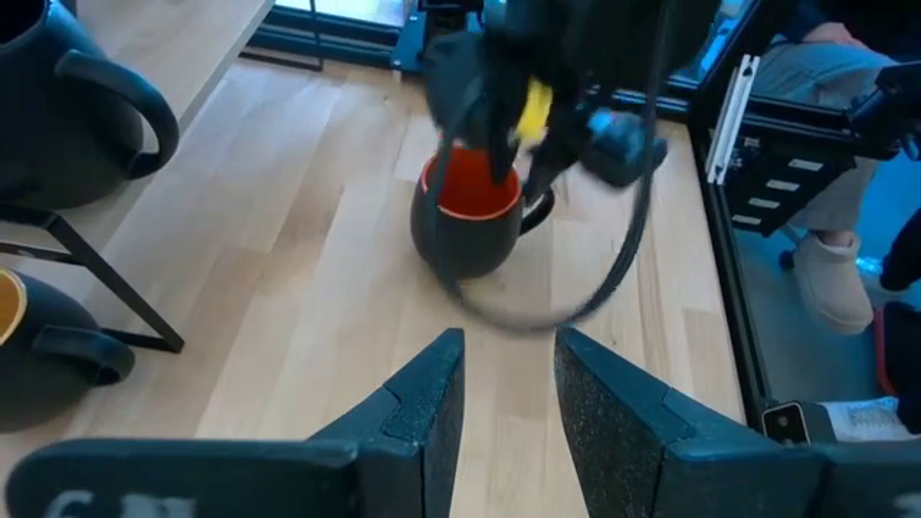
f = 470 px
the black mug at (x=481, y=220) approach depth from the fingertips ... 26 cm
